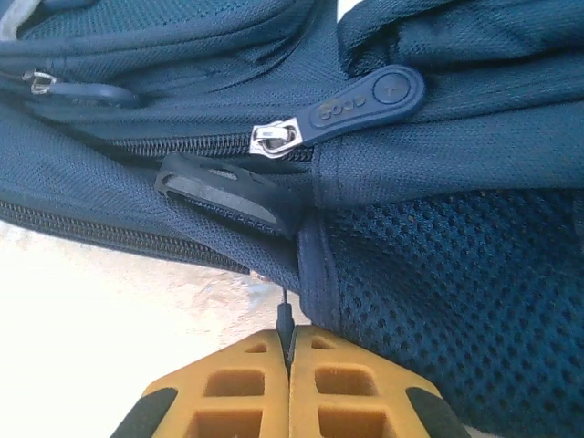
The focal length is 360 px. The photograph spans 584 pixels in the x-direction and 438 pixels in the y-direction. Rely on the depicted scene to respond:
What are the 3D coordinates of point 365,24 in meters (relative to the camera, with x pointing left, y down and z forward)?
(-0.018, -0.045, 0.083)

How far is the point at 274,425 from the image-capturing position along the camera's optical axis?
5.4 centimetres

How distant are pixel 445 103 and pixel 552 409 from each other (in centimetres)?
6.9

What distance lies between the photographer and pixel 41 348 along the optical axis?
0.16 metres

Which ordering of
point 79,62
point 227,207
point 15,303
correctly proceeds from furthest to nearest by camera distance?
point 15,303 → point 79,62 → point 227,207

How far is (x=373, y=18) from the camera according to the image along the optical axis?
82 millimetres

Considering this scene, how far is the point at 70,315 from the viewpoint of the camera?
6.34 inches

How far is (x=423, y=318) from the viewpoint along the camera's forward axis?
0.08 metres

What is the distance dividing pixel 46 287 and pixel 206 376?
146mm

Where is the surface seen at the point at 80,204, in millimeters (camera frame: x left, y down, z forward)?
(62, -4, 106)

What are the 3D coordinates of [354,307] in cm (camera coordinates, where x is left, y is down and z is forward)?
(-1.5, 2.1, 8.1)

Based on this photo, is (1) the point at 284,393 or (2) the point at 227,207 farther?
(2) the point at 227,207

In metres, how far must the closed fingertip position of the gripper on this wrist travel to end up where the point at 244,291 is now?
0.05

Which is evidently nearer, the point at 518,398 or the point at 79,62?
the point at 518,398

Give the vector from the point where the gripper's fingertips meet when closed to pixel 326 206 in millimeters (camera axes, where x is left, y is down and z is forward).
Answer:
(-9, -37, 2)

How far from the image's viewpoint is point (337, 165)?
8.7 centimetres

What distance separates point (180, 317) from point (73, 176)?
2.69 inches

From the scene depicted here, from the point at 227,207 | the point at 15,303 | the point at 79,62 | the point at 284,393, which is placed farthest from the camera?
the point at 15,303

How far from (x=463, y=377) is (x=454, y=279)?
0.02 m

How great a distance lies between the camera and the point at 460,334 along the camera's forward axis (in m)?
0.08

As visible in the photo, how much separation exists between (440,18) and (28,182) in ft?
0.40

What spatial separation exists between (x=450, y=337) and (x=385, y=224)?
3.0cm

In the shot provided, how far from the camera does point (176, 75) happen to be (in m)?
0.11

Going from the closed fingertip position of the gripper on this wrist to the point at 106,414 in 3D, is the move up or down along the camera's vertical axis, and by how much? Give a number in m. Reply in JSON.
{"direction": "down", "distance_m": 0.042}

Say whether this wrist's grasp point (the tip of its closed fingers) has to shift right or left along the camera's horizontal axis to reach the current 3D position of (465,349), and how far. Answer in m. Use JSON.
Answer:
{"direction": "right", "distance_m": 0.038}

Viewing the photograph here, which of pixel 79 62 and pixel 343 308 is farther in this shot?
pixel 79 62

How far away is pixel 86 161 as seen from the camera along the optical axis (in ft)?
0.34
